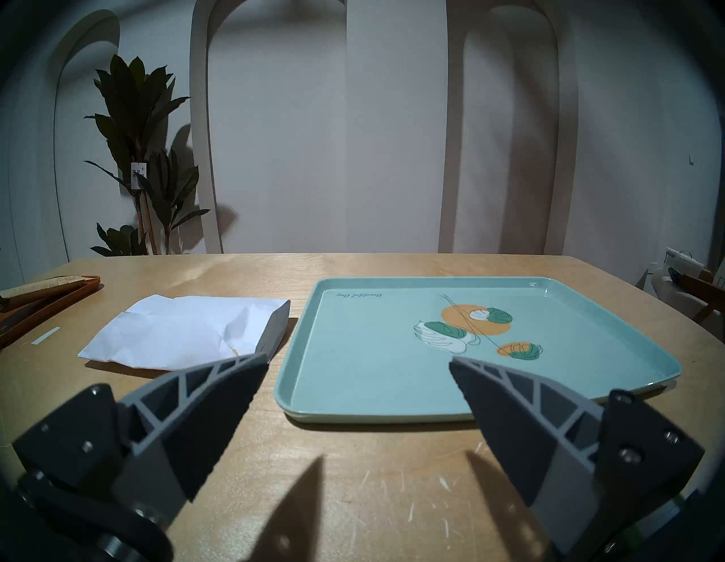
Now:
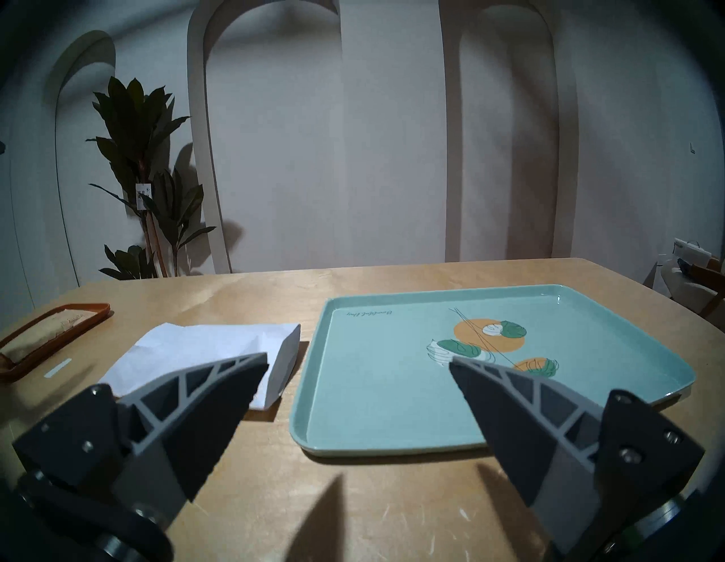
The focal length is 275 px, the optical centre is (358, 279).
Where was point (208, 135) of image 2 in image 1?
[206, 118]
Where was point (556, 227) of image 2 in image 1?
[549, 229]
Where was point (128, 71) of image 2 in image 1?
[131, 50]
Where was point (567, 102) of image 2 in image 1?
[568, 105]
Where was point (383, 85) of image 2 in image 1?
[385, 76]
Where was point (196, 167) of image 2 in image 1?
[193, 148]
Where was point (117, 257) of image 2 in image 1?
[109, 236]
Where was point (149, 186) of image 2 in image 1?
[144, 165]
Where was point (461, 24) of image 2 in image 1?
[467, 21]
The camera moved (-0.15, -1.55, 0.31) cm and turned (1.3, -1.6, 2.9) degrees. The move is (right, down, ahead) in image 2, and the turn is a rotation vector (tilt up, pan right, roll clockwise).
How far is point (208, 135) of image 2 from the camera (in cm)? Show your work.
Match in image 1: (206, 118)
Lens distortion: too large to triangulate
Depth by eye ≈ 143.3 cm
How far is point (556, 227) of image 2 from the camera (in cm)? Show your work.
Match in image 1: (549, 229)
Lens distortion: too large to triangulate
Depth by eye ≈ 162.6 cm
